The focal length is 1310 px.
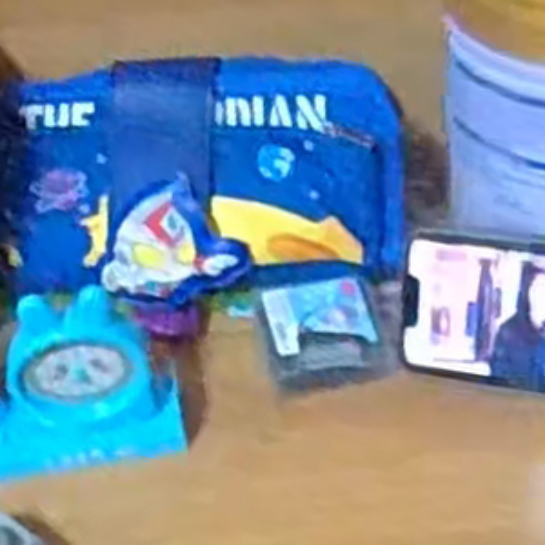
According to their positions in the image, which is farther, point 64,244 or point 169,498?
point 64,244

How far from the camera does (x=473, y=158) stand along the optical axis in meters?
0.566

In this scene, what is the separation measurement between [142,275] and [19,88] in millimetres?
111

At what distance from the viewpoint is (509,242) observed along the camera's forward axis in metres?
0.564

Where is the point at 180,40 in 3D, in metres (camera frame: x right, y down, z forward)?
(-0.048, -0.122, 0.687)

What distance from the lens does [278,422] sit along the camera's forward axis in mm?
570

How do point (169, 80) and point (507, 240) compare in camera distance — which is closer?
point (507, 240)

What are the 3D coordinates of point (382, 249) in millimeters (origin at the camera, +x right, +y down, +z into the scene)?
(52, -11, 614)

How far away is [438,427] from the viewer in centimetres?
56.4

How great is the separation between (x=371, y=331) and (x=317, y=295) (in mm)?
33

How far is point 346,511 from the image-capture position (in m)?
0.531

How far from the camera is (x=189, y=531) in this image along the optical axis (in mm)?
531

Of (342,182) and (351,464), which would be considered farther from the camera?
(342,182)

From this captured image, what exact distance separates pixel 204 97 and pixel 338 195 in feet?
0.265

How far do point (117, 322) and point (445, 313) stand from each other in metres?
0.145

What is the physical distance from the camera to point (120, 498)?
54.8cm

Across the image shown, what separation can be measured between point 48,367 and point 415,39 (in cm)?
25.5

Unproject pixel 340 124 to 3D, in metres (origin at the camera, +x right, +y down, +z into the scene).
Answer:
(0.032, -0.070, 0.613)

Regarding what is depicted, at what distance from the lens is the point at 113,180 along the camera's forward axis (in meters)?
0.637

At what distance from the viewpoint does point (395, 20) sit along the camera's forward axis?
0.664m

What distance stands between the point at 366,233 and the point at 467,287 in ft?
0.208
